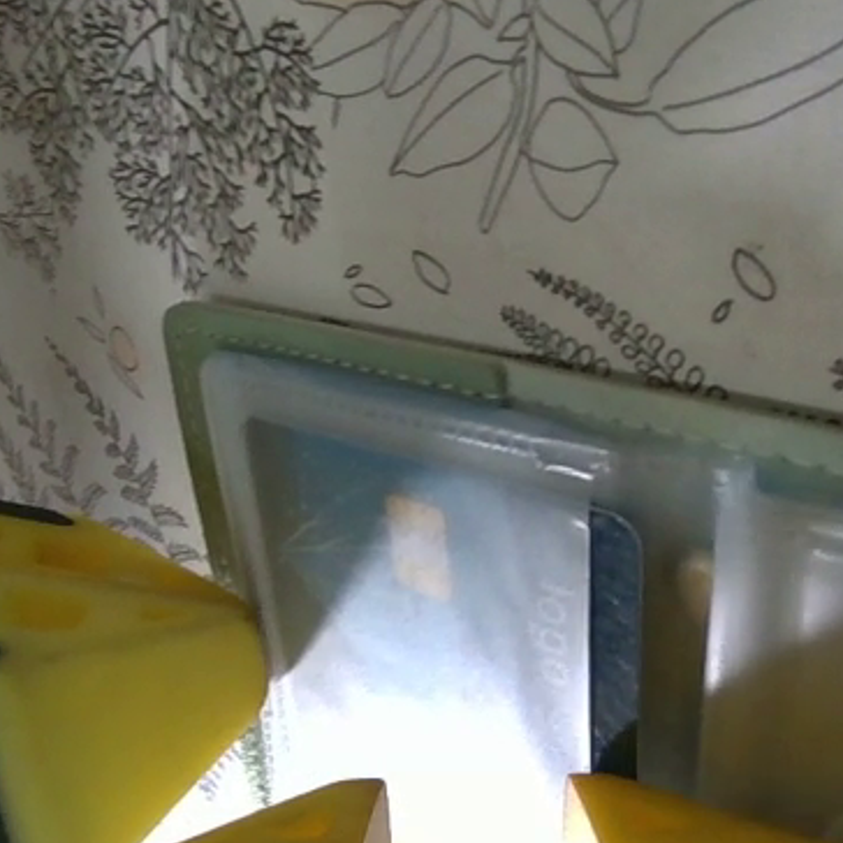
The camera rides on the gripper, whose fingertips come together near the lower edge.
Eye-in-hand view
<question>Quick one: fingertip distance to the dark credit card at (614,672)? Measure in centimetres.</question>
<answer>approx. 2.2 cm</answer>
